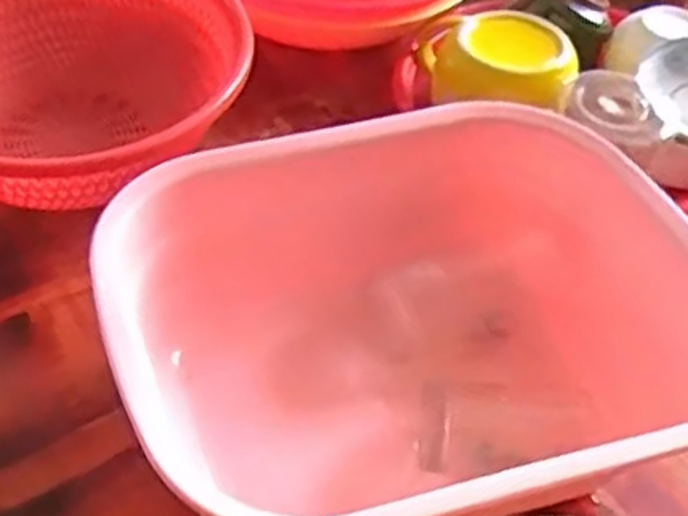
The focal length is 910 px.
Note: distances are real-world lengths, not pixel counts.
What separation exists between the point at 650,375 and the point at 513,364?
74mm

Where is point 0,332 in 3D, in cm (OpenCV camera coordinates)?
(-21.9, 4.8, 55.7)

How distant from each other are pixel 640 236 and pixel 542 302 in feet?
0.214

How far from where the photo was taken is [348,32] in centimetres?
75.2

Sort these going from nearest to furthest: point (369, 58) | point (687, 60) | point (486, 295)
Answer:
point (486, 295) → point (687, 60) → point (369, 58)

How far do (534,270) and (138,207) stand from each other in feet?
0.789

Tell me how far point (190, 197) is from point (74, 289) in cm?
12.4

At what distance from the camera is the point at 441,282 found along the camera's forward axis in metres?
0.562

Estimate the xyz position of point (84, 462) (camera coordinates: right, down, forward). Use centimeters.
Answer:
(-14.6, 11.6, 49.8)

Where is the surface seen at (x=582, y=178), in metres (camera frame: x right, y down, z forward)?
(0.135, -0.046, 0.565)

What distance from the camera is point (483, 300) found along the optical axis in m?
0.572

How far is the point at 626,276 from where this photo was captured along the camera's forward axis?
1.860ft

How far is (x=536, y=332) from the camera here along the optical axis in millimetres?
576

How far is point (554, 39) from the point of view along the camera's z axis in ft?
2.232

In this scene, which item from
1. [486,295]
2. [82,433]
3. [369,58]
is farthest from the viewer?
[369,58]

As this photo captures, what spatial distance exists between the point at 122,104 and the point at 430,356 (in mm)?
318

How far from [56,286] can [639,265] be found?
35.5 centimetres

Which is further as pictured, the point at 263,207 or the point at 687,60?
the point at 687,60

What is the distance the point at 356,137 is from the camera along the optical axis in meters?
0.540

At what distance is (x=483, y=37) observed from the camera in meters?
0.670

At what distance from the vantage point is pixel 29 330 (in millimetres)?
565

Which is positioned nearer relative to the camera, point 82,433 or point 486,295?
point 82,433
